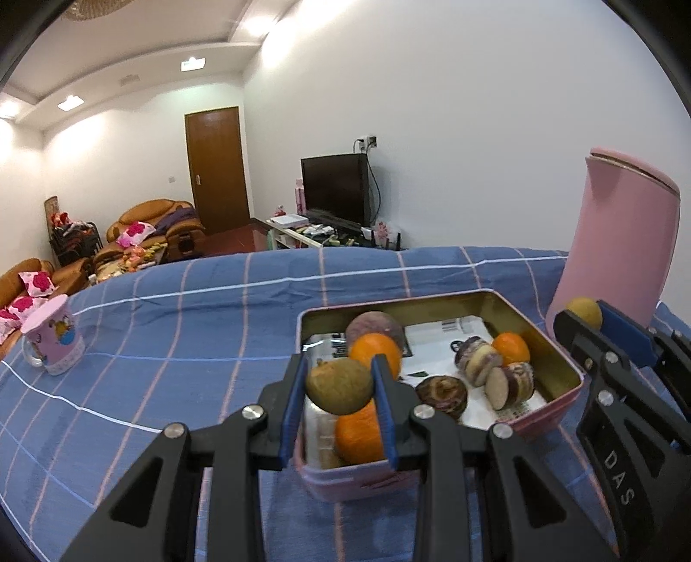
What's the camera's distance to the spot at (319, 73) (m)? 1.58 m
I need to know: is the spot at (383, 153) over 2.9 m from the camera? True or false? false
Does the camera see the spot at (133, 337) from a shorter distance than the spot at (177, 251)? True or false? true
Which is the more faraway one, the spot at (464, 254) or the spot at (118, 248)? the spot at (118, 248)
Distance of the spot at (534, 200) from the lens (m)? 0.77 m
